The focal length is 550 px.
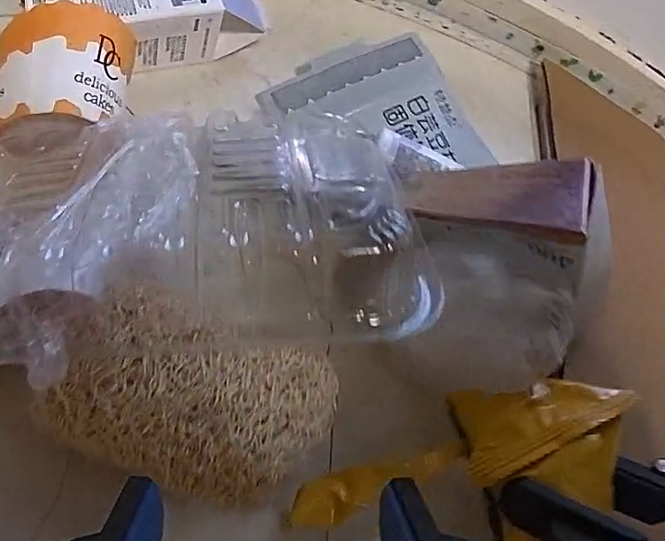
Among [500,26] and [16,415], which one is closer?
[16,415]

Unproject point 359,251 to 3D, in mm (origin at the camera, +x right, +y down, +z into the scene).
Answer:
(8, -6, 160)

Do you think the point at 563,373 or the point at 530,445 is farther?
the point at 563,373

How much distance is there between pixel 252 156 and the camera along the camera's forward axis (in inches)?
5.88

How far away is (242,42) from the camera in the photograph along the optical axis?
0.239m

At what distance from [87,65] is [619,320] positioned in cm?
26.3

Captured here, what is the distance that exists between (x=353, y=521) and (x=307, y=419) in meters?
0.049

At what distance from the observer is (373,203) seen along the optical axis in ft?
0.527

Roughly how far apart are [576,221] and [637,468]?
0.091 meters

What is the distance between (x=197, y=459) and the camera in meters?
0.147

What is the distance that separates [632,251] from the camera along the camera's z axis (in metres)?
0.278

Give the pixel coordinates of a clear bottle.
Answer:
[287,228]

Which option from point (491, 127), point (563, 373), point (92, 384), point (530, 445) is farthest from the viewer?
point (491, 127)

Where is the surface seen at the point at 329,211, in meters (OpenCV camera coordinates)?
(-0.001, -0.017, 0.155)

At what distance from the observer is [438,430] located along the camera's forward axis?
20.2cm

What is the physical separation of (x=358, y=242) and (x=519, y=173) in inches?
2.34

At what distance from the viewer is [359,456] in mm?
188

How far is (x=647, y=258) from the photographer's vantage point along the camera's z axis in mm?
282
